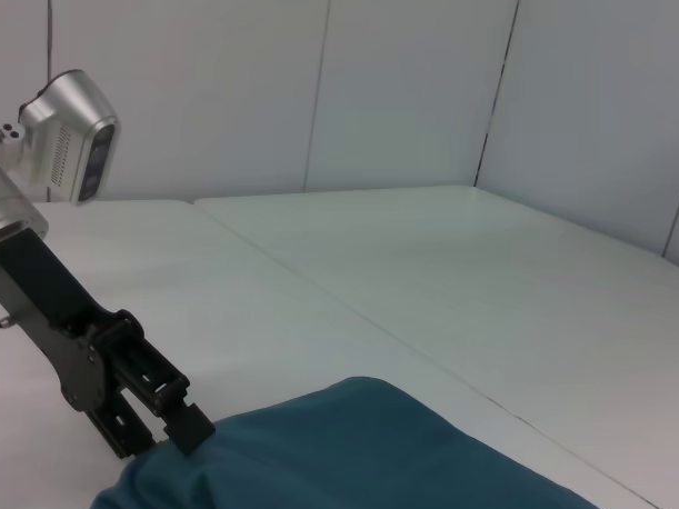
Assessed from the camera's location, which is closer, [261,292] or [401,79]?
[261,292]

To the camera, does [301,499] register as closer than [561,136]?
Yes

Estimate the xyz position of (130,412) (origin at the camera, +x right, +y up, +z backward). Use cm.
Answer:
(-12.5, -9.5, -40.9)

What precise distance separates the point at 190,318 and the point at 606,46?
0.821m

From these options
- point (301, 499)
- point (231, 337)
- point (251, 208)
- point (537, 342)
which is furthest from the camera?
point (251, 208)

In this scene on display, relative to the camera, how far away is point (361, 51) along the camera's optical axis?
3.484 ft

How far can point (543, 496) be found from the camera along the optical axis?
0.432 meters

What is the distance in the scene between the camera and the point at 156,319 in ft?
1.953

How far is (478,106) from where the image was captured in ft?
4.100

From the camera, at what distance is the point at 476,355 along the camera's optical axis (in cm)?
62.3

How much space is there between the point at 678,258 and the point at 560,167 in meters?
0.250

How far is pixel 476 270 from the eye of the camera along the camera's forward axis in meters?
0.854

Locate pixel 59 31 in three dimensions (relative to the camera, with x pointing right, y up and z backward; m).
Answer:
(-0.327, 0.261, -0.804)

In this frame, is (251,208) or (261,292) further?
(251,208)

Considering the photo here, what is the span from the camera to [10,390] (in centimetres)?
46.4

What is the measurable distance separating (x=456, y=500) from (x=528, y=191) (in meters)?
0.885

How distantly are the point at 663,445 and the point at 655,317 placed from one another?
30.2cm

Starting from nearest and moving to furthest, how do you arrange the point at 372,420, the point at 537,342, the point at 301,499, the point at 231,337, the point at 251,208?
the point at 301,499, the point at 372,420, the point at 231,337, the point at 537,342, the point at 251,208

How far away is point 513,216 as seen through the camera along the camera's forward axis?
115.0 centimetres

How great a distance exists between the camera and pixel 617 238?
109.0 cm

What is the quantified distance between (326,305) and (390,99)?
0.555m

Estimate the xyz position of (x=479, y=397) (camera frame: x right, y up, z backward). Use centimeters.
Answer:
(11.4, -11.7, -54.9)

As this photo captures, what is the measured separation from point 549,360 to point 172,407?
1.277ft
